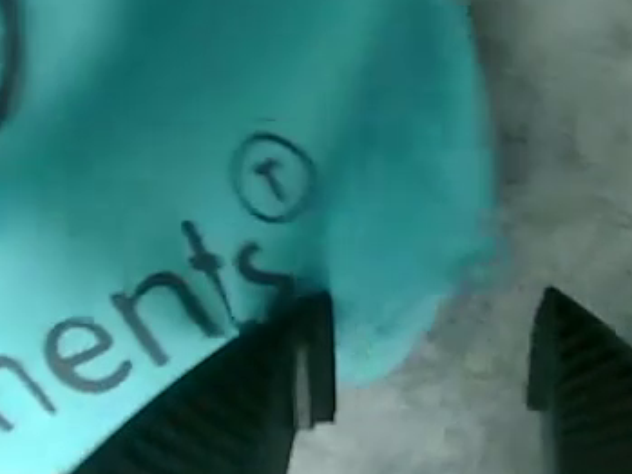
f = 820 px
**depth from camera for the spot at x=451, y=174
Measure in cm.**
roughly 13.0 cm

**How far is the spot at x=225, y=369 from me, looking through this camera, in cm?**
roughly 11.6 cm

**How much distance lies between the spot at x=40, y=167 and the teal shirt seen at x=131, y=35, point to point, in cm?**
roughly 2.6 cm

**Estimate the distance from the camera to the teal shirt seen at x=131, y=35. Measure in cm.**
roughly 12.4 cm

**Estimate how far from the lens the spot at x=493, y=174 is. Measure in cm.**
roughly 14.0 cm

**Which one is more in the foreground, the spot at x=125, y=201 or the spot at x=214, y=384?**
the spot at x=214, y=384

